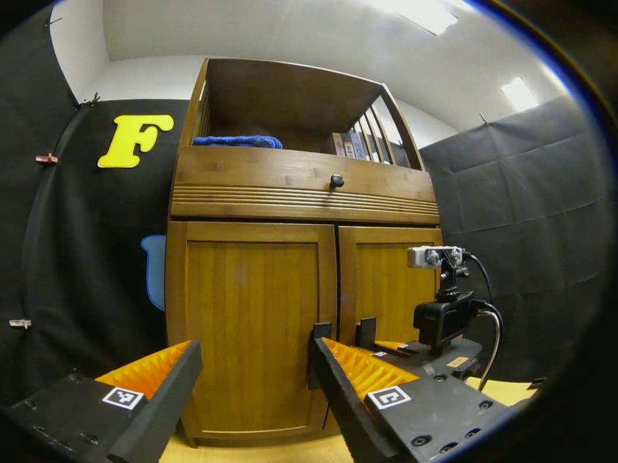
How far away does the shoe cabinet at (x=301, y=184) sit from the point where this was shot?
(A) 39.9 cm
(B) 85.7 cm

A

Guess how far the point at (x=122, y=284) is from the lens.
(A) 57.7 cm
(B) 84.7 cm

A

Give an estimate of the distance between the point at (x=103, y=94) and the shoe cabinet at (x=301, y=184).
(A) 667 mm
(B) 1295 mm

B

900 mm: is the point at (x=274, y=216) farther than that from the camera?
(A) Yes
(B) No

B

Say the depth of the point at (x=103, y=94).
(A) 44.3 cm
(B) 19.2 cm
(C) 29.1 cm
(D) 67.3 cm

D

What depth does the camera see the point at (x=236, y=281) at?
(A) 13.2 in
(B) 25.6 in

A

